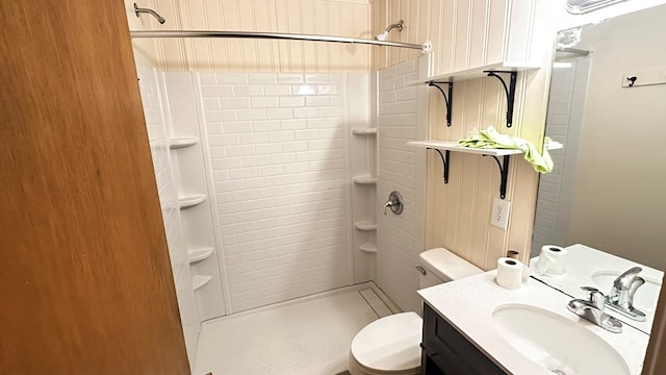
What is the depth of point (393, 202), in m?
2.160
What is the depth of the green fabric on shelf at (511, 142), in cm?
116.8
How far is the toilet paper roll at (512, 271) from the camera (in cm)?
119.2
